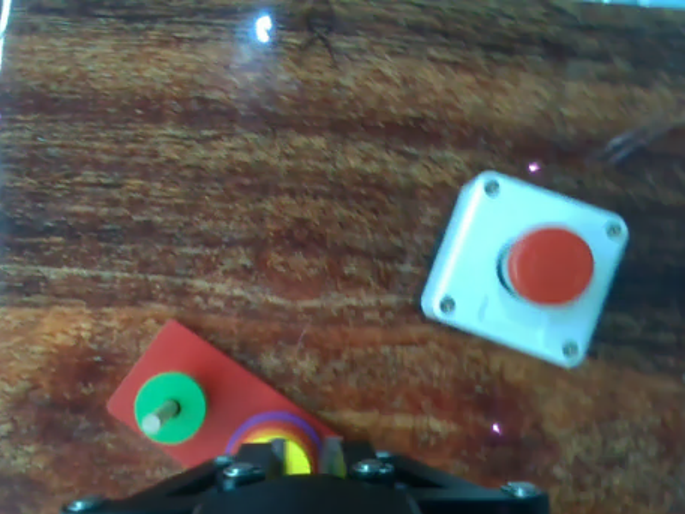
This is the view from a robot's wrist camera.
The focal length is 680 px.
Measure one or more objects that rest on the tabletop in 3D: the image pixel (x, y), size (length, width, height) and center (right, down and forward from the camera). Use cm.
white box red button: [529, 268]; [7.3, 7.1, 9.5]; [8.0, 0.5, 32.0] cm

